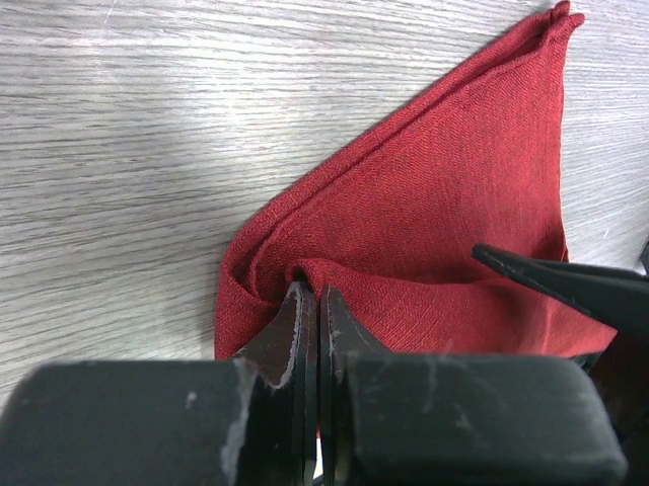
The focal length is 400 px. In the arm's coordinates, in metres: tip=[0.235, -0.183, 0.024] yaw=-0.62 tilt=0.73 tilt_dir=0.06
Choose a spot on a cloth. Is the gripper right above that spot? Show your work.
Cloth: pixel (456, 172)
Spot straight below the gripper: (298, 279)
Offset right in the picture ≈ 0.087 m
Offset up in the picture ≈ 0.031 m
Picture right, in the arm's axes = (cos(yaw), sin(yaw)) = (cos(-0.62), sin(-0.62)) = (0.814, -0.581)
Picture up, in the arm's axes = (-sin(yaw), cos(yaw)) = (0.581, 0.814)
Move = offset right · picture right + offset up · picture up = 0.087 · (0.814, -0.581) + 0.031 · (0.581, 0.814) = (0.089, -0.025) m
Goal = tip + move = (0.235, -0.183) + (0.089, -0.025) = (0.324, -0.208) m
Distance to move = √(0.089² + (-0.025)²) = 0.092 m
Lined up (within 0.02 m)? 0.092 ≥ 0.02, so no
